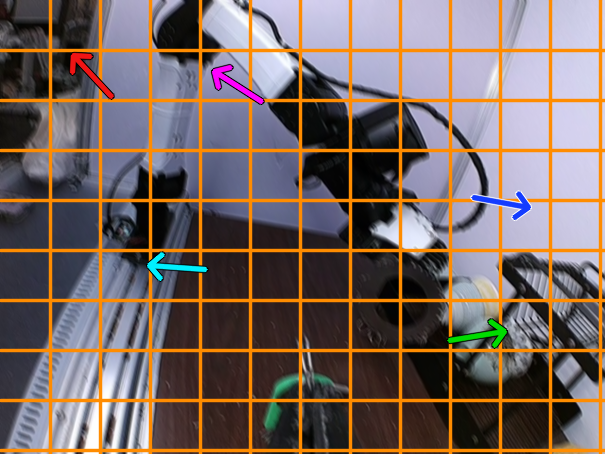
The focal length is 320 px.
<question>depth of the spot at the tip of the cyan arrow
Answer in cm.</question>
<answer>50.2</answer>
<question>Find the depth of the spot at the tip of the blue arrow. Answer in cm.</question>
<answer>63.2</answer>
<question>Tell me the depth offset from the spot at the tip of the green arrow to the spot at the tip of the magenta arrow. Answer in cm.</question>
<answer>21.6</answer>
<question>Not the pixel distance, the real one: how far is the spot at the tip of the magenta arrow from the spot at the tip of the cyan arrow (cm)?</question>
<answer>44.3</answer>
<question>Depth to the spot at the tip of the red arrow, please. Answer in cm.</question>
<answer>244.1</answer>
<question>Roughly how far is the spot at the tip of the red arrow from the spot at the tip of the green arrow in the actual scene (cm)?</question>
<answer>396.6</answer>
